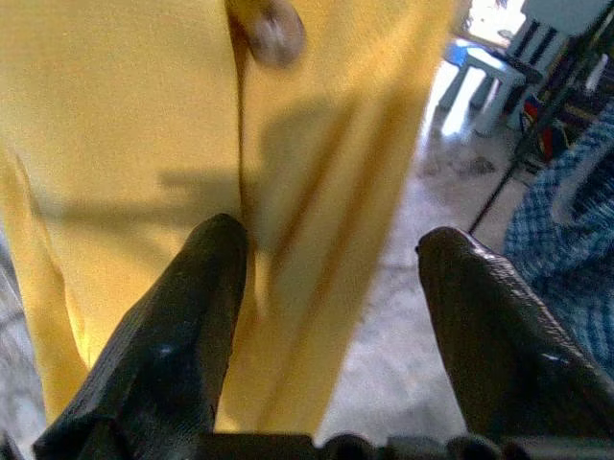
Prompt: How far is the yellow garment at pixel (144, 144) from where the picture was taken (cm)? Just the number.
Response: 9.1

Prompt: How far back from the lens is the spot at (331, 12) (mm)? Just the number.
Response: 77

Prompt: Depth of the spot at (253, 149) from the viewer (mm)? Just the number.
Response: 93

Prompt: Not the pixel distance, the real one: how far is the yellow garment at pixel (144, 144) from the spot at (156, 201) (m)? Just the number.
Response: 0.015

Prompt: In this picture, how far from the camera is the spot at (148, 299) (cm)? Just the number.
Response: 6.6

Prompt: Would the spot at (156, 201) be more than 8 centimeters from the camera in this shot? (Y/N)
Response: Y.

